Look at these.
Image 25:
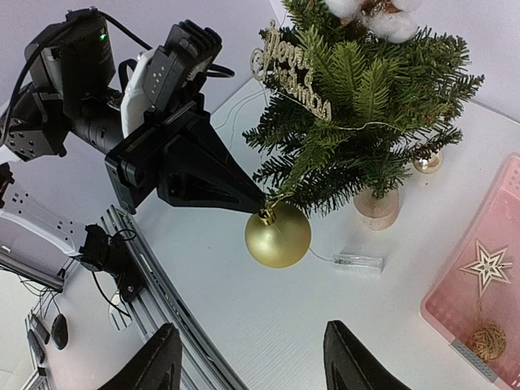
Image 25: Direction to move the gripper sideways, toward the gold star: right.
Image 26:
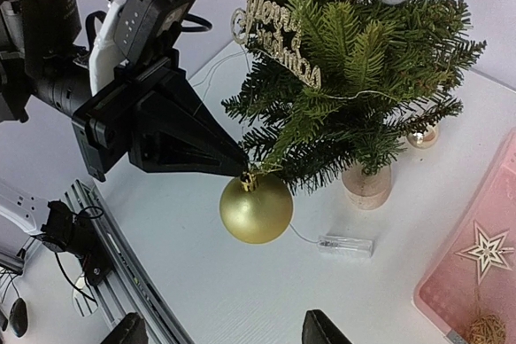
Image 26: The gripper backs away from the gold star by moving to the left.
